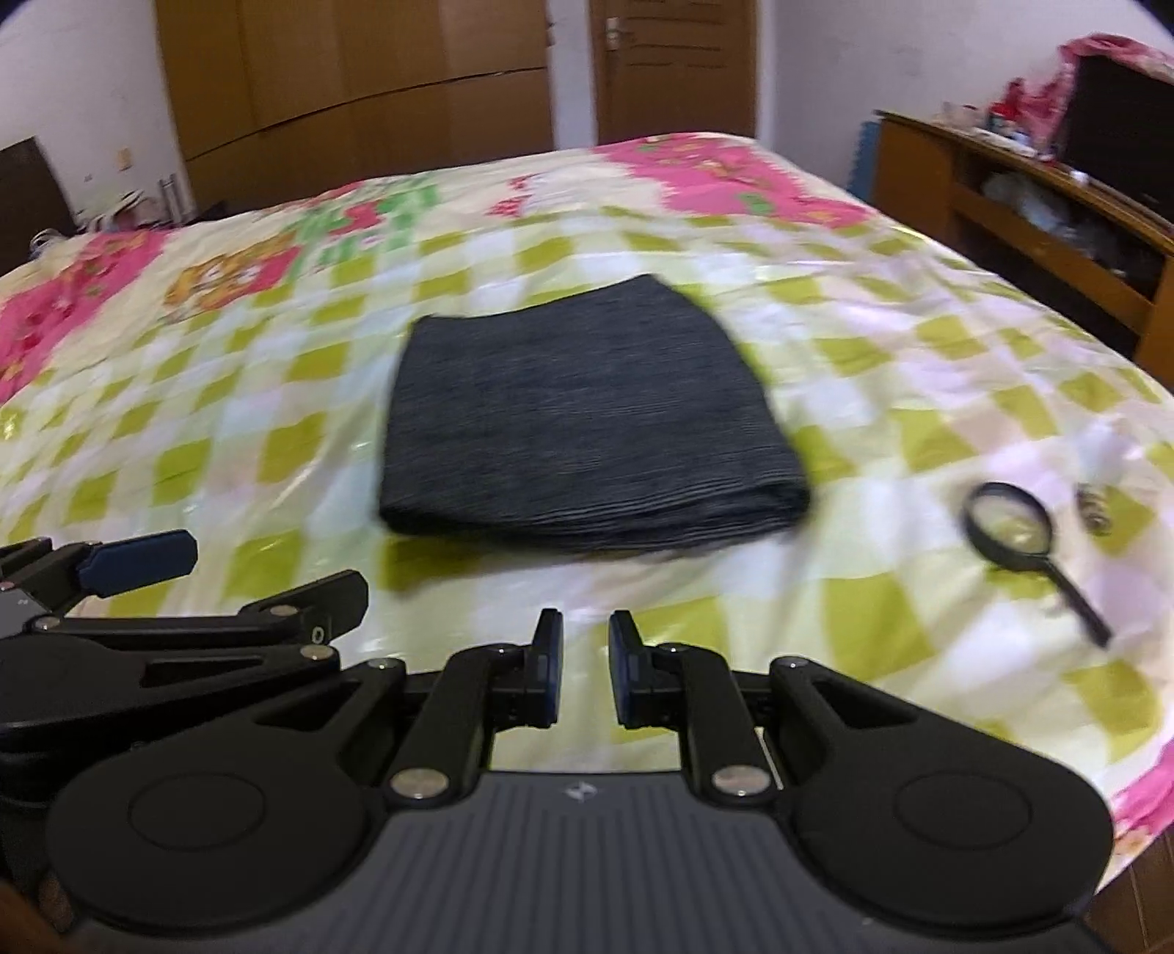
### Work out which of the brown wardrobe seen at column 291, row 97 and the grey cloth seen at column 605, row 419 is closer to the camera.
the grey cloth

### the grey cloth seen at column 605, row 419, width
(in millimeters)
207 millimeters

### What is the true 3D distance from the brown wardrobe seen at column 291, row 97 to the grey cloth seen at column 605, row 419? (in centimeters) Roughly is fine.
228 centimeters

